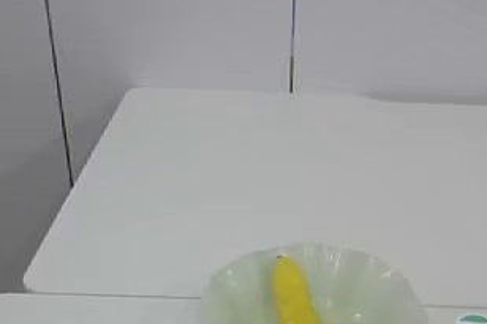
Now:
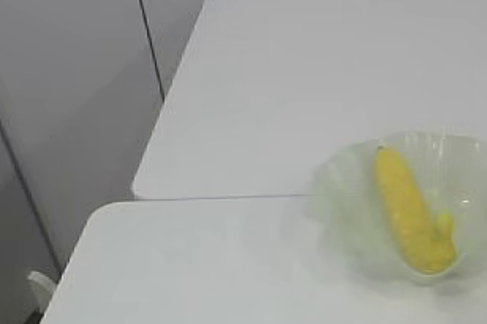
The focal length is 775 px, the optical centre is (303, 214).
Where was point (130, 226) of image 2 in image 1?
[16, 320]
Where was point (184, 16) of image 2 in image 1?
[100, 110]
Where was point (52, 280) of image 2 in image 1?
out of view
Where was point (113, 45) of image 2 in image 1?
[25, 131]
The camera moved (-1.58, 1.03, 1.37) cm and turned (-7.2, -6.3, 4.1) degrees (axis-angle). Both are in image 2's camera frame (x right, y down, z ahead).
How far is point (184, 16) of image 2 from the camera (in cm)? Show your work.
Same point in image 1: (100, 110)
Lens distortion: small
Corrected for the turn = (100, 110) rotated by (7.2, 6.3, -4.1) degrees = (175, 24)
Parallax in x = 175 - 184 = -9 px, too small to triangulate
Depth by eye ~ 137.0 cm
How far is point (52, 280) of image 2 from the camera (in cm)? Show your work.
Same point in image 1: out of view, so can't triangulate
Depth by eye ~ 178.1 cm
